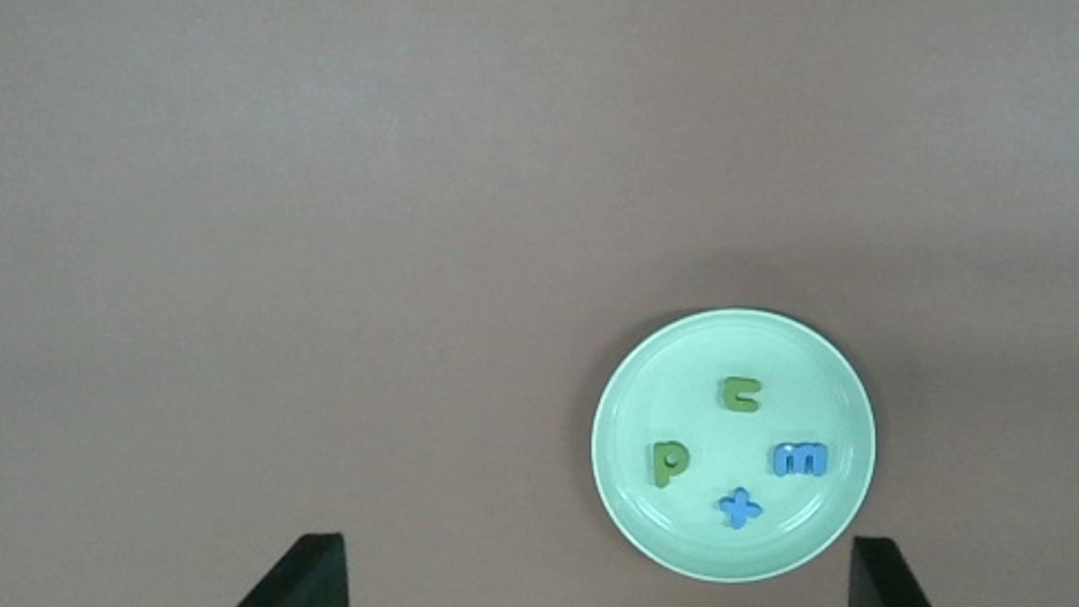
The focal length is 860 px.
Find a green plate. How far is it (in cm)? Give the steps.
Position in the image: (736, 428)
Endpoints: (592, 446), (874, 446)
Size in pixels = 874 − 592 = 282 px
Actual size ≈ 20.0 cm
Distance from the camera = focal length × actual size ÷ size in pixels = 860 × 20.0 ÷ 282 = 61.0 cm
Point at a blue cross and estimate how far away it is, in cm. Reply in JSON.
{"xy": [741, 508], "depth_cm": 62.2}
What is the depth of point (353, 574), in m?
0.637
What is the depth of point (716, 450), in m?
0.624
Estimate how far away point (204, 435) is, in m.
0.621
